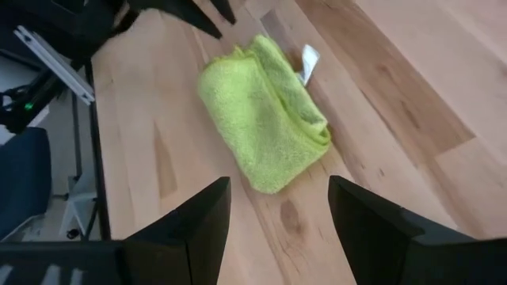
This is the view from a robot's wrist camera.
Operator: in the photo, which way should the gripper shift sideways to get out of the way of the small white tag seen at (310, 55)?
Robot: left
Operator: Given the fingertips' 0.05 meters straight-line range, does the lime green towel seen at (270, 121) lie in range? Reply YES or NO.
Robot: NO
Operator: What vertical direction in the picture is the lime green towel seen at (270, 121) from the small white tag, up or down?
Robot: down
